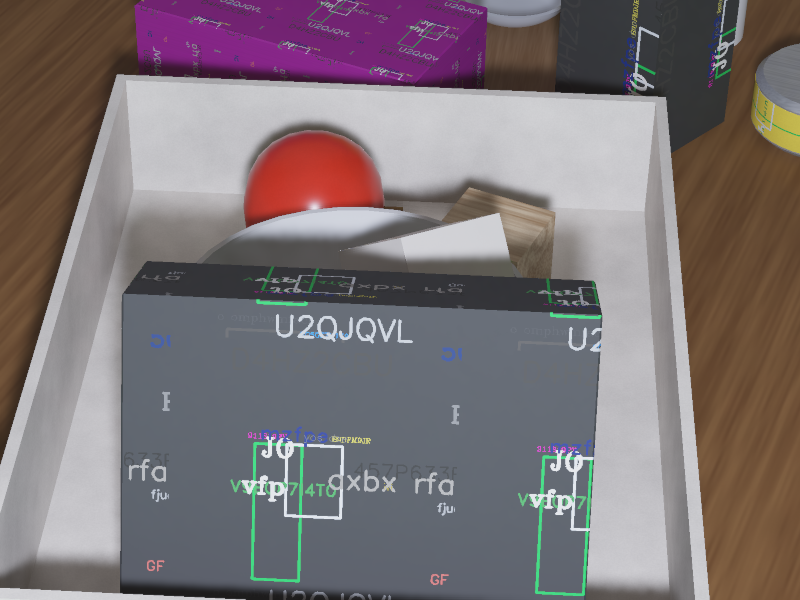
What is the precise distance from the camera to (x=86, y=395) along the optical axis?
107.6cm

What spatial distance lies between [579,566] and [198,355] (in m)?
0.18

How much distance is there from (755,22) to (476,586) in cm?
60.5

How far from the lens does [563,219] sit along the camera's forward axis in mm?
1204

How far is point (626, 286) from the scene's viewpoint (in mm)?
1155

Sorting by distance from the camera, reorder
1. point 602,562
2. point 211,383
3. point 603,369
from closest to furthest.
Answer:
1. point 211,383
2. point 602,562
3. point 603,369

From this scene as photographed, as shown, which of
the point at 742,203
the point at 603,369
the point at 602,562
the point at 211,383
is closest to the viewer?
the point at 211,383

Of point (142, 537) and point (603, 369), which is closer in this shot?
point (142, 537)

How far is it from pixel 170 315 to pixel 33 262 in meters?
0.31

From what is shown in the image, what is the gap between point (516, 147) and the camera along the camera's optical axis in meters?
1.19

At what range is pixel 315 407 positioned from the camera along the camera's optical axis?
88.4 centimetres

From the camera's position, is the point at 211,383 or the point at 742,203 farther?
the point at 742,203

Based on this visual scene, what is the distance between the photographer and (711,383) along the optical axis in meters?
1.10

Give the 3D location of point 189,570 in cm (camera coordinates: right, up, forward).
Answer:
(-8.8, -11.3, 90.3)

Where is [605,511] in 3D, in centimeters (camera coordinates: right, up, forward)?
(9.7, -10.0, 101.5)

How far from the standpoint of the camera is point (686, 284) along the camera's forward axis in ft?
3.81

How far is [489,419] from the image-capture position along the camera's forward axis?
882 mm

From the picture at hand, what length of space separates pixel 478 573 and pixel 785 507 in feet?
0.65

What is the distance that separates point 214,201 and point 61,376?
0.21 m

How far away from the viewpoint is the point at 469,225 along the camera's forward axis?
1.01 metres

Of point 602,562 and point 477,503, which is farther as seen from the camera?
point 602,562

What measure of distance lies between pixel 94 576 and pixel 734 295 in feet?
1.27

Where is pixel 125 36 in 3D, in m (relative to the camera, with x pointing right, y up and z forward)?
(-0.173, 0.166, 1.361)
